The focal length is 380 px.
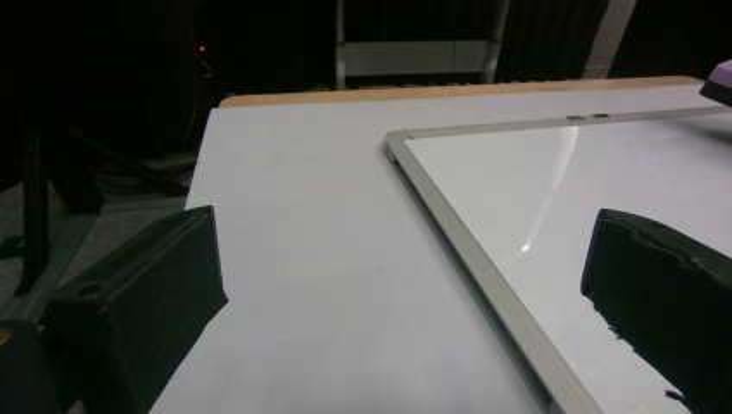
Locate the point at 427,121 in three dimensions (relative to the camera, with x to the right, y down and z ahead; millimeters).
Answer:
(67, -95, 414)

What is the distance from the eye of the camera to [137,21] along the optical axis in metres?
1.308

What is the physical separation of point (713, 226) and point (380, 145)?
0.860ft

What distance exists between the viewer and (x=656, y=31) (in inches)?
40.34

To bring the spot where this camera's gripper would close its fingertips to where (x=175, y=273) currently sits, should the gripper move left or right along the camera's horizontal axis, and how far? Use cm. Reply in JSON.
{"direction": "left", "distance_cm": 4.5}

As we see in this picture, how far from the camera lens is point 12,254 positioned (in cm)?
114.7

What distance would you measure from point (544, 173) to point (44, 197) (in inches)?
52.83

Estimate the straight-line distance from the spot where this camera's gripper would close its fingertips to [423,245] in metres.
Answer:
0.140

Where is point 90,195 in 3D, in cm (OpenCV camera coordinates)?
(-94.6, -4.0, 127.6)

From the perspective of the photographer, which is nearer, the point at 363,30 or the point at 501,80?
the point at 363,30

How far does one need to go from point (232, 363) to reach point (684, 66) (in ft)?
4.251

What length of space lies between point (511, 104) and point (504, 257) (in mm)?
299

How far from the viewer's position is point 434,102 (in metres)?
0.462

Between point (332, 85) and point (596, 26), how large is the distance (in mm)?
1364

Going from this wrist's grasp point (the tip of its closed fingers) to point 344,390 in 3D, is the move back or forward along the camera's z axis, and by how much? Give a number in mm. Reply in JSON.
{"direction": "forward", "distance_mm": 56}

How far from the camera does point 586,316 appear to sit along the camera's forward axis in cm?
19.8

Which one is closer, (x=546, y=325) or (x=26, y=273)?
(x=546, y=325)

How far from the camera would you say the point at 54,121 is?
1.085 meters

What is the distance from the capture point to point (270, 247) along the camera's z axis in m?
0.246

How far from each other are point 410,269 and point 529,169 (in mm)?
155

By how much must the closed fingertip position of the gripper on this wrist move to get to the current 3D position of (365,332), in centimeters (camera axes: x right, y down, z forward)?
(-1.0, 5.7, 8.1)

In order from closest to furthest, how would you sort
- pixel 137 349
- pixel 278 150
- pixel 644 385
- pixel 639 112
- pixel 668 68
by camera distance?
pixel 137 349, pixel 644 385, pixel 278 150, pixel 639 112, pixel 668 68

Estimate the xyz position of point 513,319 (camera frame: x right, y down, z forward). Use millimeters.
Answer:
(75, 57, 190)

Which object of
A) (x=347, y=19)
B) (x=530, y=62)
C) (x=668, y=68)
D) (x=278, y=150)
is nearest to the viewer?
(x=278, y=150)

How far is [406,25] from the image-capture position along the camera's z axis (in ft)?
5.659

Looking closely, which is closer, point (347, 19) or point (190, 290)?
point (190, 290)

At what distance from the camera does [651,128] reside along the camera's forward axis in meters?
0.391
